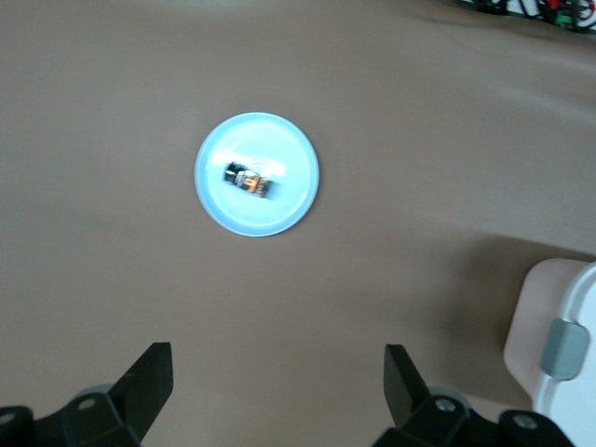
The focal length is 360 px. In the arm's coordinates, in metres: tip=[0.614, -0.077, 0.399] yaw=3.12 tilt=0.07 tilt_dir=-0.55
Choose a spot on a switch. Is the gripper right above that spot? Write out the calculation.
Switch: at (246, 182)
Spot straight below the gripper: (310, 253)
Error right in the image ~ -0.090 m
Error up in the image ~ 0.110 m
Image right, in the arm's axes = (cos(yaw), sin(yaw)) = (cos(3.12), sin(3.12)) = (-1.000, 0.022)
Image up, in the arm's axes = (-sin(yaw), cos(yaw)) = (-0.022, -1.000)
Move = error right * image right + error up * image up = -0.090 * (-1.000, 0.022) + 0.110 * (-0.022, -1.000) = (0.088, -0.112) m
Target = tip + move = (0.614, -0.077) + (0.088, -0.112) = (0.702, -0.189) m
Length of the move = sqrt(0.088**2 + (-0.112)**2) = 0.142 m
Lined up (within 0.02 m)? 0.142 >= 0.02, so no
